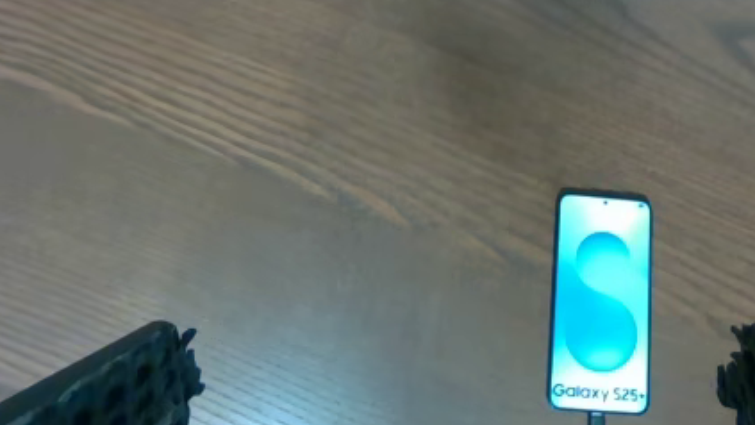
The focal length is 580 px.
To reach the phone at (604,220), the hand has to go right.
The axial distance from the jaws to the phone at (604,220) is 31 cm.
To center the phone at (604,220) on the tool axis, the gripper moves 11 cm right and 17 cm down.
